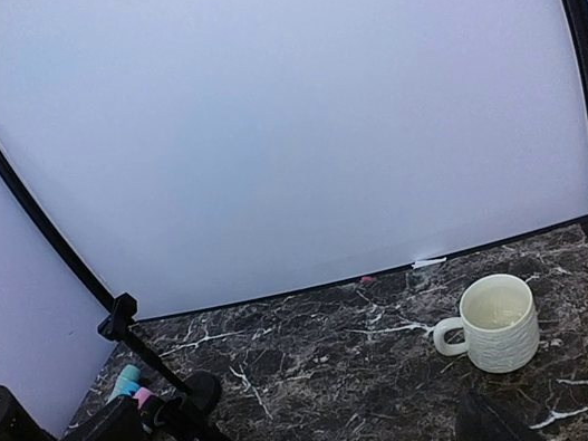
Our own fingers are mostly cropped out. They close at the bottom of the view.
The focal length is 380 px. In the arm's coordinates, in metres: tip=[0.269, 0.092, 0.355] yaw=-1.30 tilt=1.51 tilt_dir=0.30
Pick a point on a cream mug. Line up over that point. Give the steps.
Cream mug: at (497, 318)
Where the gripper would land: below the image
Offset right in the image ≈ 0.128 m
Offset up in the image ≈ 0.270 m
Image right, in the arm's axes = (cos(yaw), sin(yaw)) = (cos(-1.30), sin(-1.30)) = (0.267, -0.964)
Image up, in the arm's axes = (-sin(yaw), cos(yaw)) = (0.964, 0.267)
Move = offset right × image right + offset up × image up = 0.128 × (0.267, -0.964) + 0.270 × (0.964, 0.267) = (0.294, -0.051) m
Target = tip + move = (0.269, 0.092) + (0.294, -0.051) = (0.563, 0.041) m
Length of the move = √(0.294² + (-0.051)²) = 0.298 m
Lined up already (within 0.02 m)? 0.298 ≥ 0.02, so no
